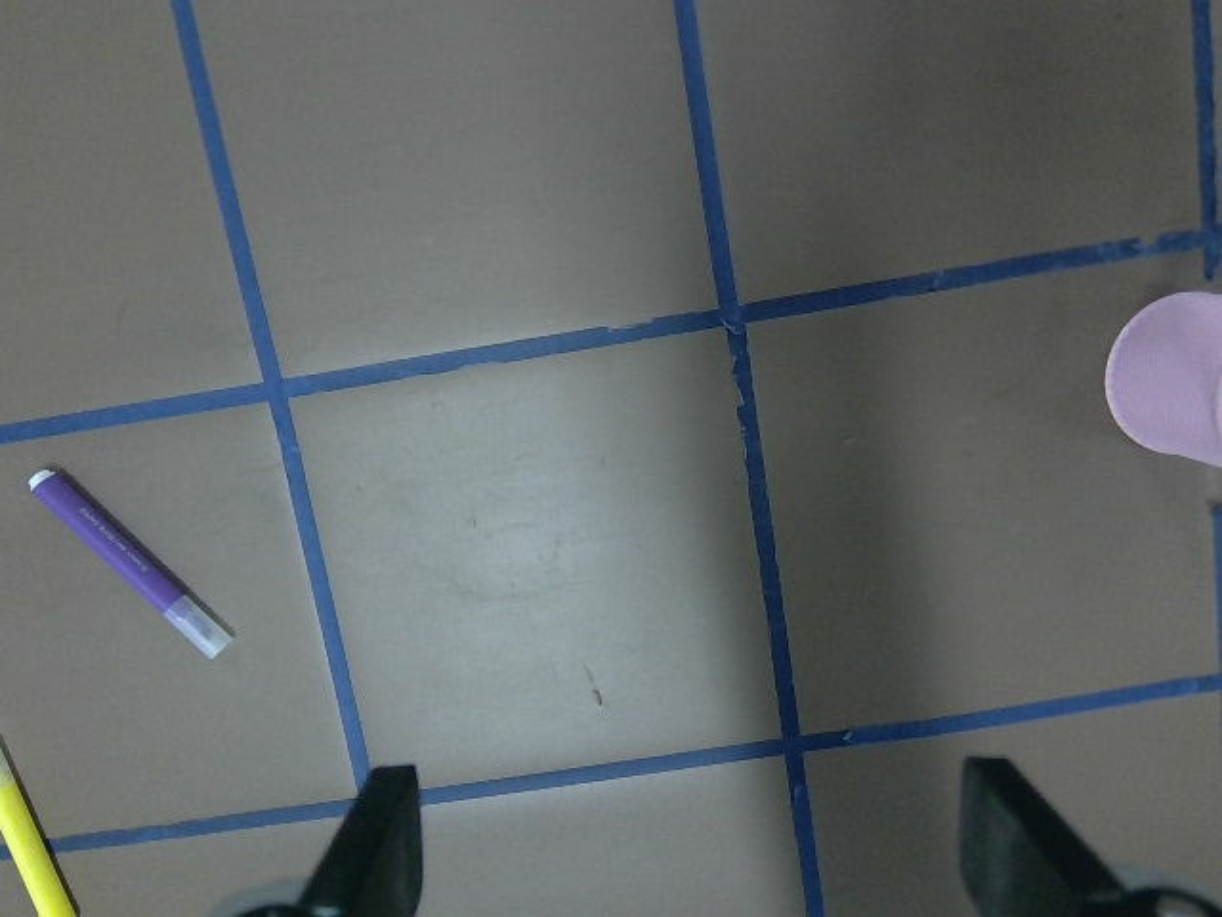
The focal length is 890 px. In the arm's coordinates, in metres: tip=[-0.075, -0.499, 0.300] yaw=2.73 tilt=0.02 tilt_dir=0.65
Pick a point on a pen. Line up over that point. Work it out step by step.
Pen: pixel (52, 486)
Where the gripper would land: (650, 492)
Error right in the image ≈ -0.315 m
Error up in the image ≈ 0.011 m
Image right, in the arm's axes = (cos(yaw), sin(yaw)) = (cos(2.73), sin(2.73)) = (-0.916, 0.400)
Image up, in the arm's axes = (-sin(yaw), cos(yaw)) = (-0.400, -0.916)
Move = error right · image right + error up · image up = -0.315 · (-0.916, 0.400) + 0.011 · (-0.400, -0.916) = (0.284, -0.136) m
New position = tip + move = (-0.075, -0.499) + (0.284, -0.136) = (0.209, -0.635) m
Distance to move = √(0.284² + (-0.136)²) = 0.315 m
Lined up before moving (within 0.02 m)? 0.315 ≥ 0.02, so no
